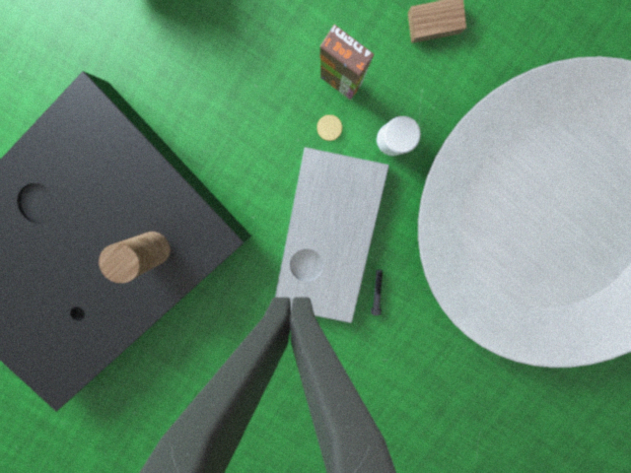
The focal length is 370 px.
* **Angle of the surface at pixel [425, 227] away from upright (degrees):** 53
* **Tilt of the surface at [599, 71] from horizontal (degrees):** 35
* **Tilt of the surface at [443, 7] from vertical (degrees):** 90
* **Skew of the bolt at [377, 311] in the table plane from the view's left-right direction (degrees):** 87
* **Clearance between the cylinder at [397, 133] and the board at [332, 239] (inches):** 0.3
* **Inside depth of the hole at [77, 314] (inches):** 0.3
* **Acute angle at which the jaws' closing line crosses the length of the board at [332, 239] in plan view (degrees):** 78
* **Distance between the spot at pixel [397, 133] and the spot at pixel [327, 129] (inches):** 2.4
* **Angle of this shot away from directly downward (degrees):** 10
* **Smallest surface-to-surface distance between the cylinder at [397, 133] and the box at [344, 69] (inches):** 1.3
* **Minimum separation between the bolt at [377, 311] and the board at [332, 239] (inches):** 0.4
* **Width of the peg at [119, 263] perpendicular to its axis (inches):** 1.0
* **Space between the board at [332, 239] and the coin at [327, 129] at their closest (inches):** 0.4
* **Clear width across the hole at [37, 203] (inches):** 1.2
